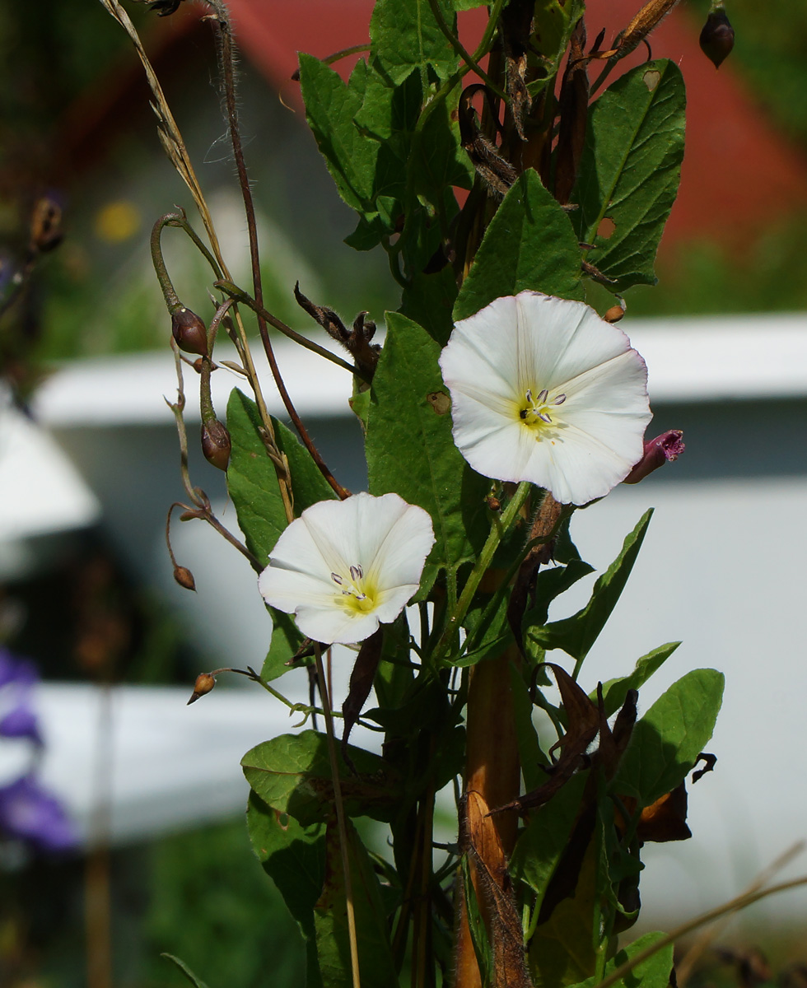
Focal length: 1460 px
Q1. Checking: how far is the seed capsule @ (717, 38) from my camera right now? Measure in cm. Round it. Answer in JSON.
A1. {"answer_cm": 18}

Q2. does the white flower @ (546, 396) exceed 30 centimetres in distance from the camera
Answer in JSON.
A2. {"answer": false}

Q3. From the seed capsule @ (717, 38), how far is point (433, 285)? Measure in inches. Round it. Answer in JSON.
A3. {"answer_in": 2}

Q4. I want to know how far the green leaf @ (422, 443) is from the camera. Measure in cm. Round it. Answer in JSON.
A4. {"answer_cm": 17}

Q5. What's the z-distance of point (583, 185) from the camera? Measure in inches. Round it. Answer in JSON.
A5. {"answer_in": 7}

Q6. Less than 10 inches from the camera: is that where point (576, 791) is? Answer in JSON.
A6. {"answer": true}

